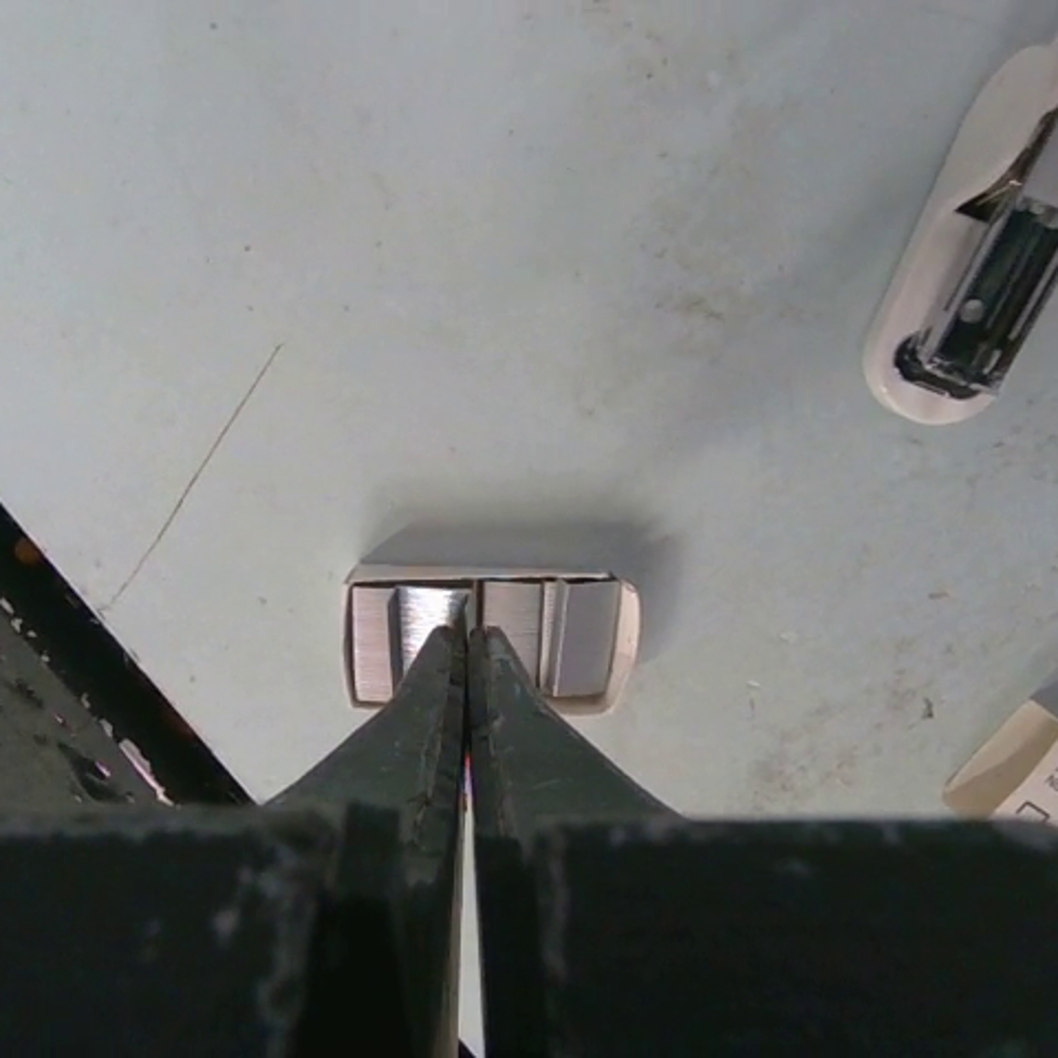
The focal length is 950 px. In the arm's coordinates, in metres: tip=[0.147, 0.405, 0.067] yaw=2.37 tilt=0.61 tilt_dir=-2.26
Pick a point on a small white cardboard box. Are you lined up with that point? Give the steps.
Small white cardboard box: pixel (1041, 776)
Going straight down, the gripper lands at: (484, 537)
Error right in the image ≈ 0.119 m
Error up in the image ≈ -0.049 m
Image right, in the arm's axes = (cos(yaw), sin(yaw)) = (cos(2.37), sin(2.37)) = (-0.717, 0.697)
Image up, in the arm's axes = (-sin(yaw), cos(yaw)) = (-0.697, -0.717)
Move = error right × image right + error up × image up = 0.119 × (-0.717, 0.697) + (-0.049) × (-0.697, -0.717) = (-0.051, 0.118) m
New position = tip + move = (0.147, 0.405) + (-0.051, 0.118) = (0.096, 0.523) m
Distance to move = √((-0.051)² + 0.118²) = 0.129 m
Lined up (within 0.02 m)? 0.129 ≥ 0.02, so no
